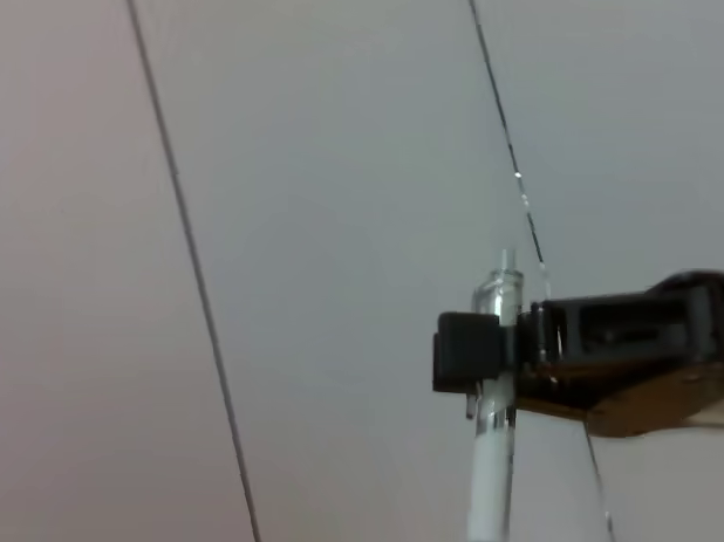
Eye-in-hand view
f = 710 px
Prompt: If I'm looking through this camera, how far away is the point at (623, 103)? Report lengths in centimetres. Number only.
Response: 66.2

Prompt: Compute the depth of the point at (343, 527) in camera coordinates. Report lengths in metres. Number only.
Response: 0.470

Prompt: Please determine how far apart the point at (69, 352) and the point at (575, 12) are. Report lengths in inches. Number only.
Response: 21.6

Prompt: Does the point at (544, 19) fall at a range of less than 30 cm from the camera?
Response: No.

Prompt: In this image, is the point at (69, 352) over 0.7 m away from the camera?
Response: No.

